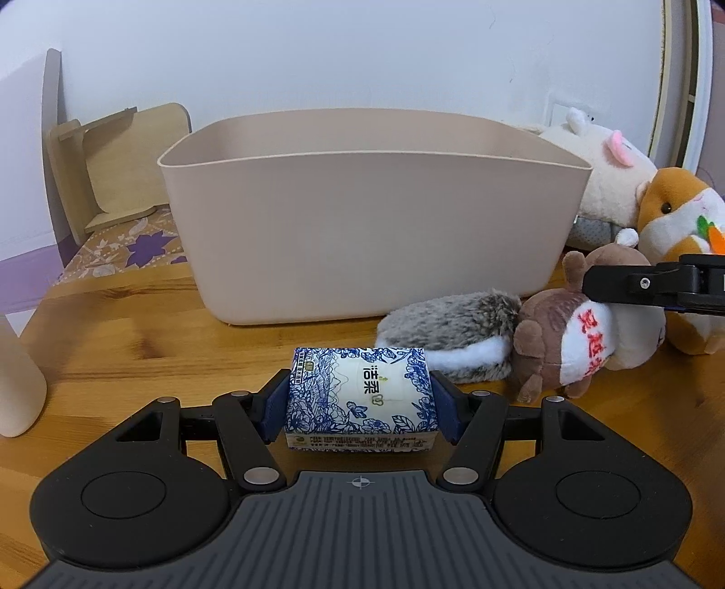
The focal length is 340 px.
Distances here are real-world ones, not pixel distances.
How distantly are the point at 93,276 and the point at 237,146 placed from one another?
0.208 meters

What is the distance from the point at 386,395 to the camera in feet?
0.413

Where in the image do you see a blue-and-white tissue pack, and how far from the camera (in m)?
[360, 394], 0.125 m

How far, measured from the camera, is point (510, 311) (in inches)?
7.02

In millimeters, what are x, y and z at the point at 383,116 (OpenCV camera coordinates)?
(24, -190, 323)

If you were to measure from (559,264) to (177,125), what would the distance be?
0.462 metres

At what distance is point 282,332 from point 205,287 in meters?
0.060

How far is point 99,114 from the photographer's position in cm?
32.9

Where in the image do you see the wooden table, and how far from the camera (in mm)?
[135, 354], 200 mm

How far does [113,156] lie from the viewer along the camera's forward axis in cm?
33.7

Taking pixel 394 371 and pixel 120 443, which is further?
pixel 394 371

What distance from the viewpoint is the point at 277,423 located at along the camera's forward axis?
10.7 cm

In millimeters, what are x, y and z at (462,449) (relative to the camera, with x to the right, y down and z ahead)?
(24, 35, 70)

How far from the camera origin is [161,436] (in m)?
0.068

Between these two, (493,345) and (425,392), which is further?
(493,345)

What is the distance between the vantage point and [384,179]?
15.9cm

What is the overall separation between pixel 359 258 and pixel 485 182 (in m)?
0.083

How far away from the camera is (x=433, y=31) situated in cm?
37.2

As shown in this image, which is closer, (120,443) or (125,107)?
(120,443)
